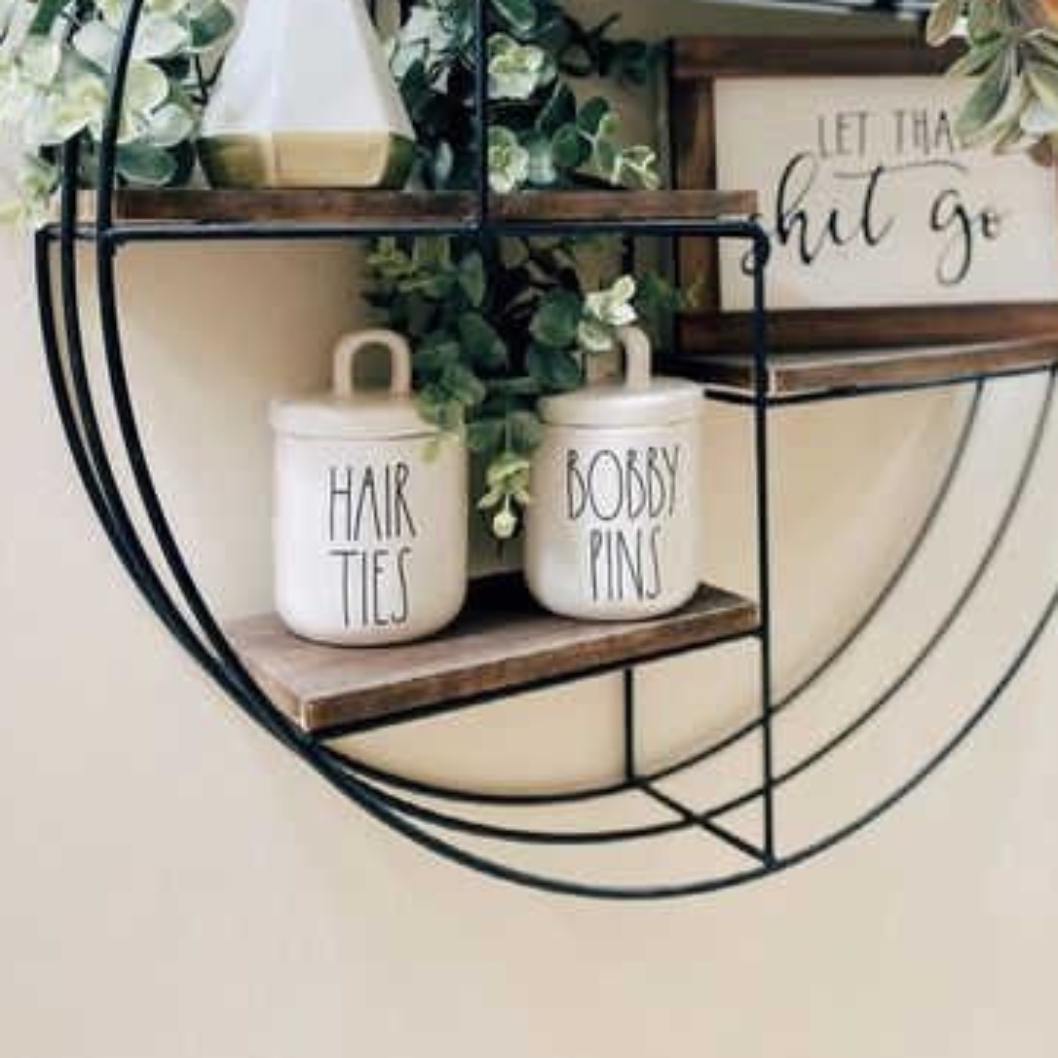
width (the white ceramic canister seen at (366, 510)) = 89 millimetres
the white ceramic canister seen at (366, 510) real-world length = 147 millimetres
